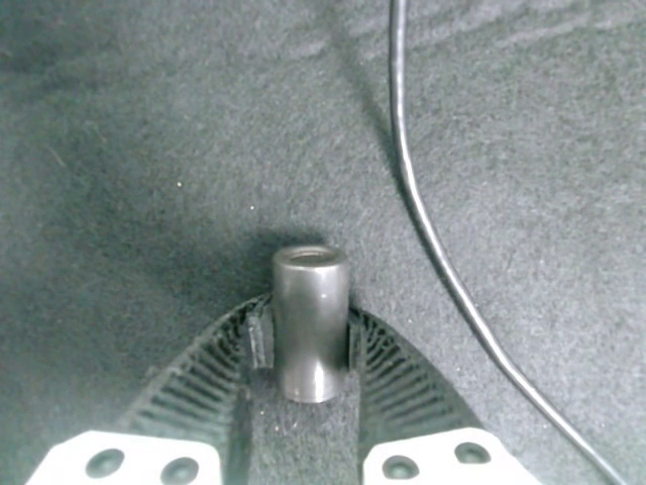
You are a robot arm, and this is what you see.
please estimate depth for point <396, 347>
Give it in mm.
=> ~105 millimeters
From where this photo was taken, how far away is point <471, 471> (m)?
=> ~0.071 meters
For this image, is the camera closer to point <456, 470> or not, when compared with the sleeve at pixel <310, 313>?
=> yes
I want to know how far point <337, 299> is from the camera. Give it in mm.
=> ~110 millimeters
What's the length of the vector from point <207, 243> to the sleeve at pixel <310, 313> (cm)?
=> ~3.8 centimeters
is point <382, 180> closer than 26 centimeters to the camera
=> yes
